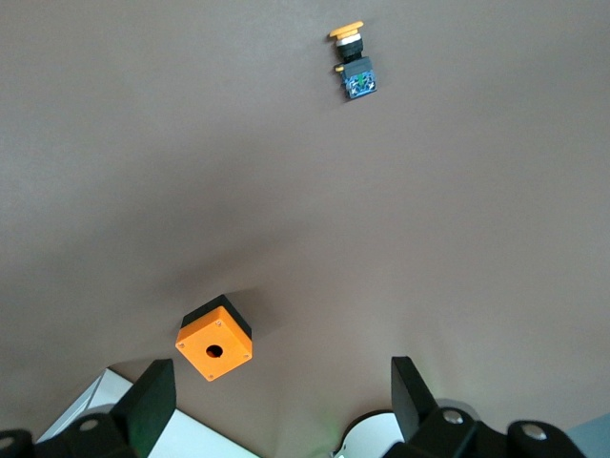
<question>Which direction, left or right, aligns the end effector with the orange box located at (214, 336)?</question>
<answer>Left, that's it.</answer>
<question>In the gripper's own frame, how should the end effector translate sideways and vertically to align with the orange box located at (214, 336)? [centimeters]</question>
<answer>It's 10.6 centimeters to the left and 11.4 centimeters down.</answer>
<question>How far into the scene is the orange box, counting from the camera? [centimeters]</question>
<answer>About 47.9 centimeters from the camera.</answer>
